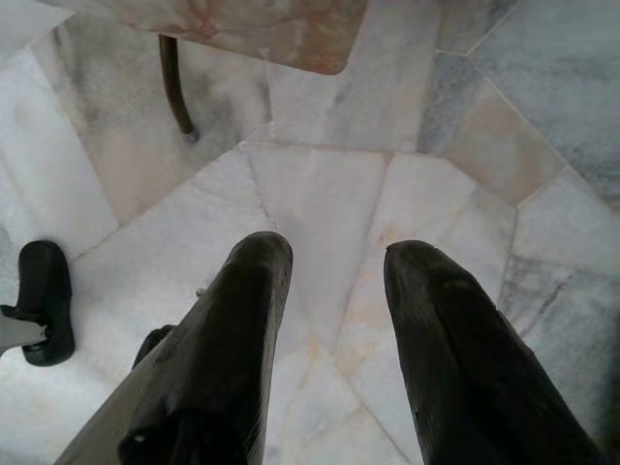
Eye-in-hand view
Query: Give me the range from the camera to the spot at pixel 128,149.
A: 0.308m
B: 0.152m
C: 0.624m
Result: C
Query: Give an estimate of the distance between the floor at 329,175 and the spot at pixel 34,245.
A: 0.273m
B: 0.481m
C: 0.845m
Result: B
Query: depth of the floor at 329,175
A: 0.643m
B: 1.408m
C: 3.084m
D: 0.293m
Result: A
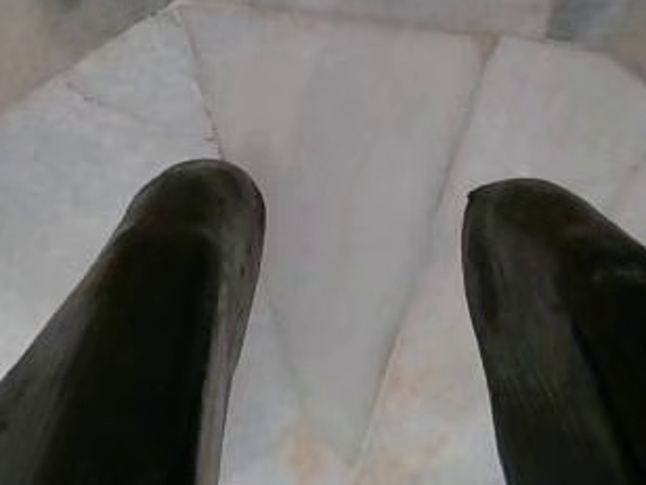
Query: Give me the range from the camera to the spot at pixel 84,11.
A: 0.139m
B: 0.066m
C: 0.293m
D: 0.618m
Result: D
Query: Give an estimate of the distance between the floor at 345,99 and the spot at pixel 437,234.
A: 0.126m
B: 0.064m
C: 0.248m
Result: A
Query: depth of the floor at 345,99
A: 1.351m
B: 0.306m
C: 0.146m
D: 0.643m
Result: D
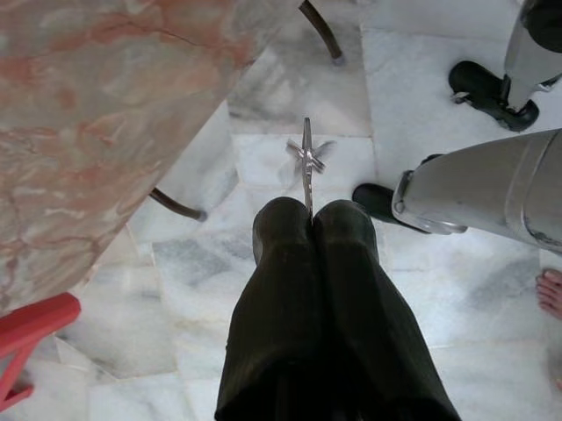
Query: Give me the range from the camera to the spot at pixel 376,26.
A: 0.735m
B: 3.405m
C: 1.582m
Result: A
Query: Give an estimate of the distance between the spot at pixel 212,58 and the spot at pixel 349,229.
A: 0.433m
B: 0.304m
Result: A
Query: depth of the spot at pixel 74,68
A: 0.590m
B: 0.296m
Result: B
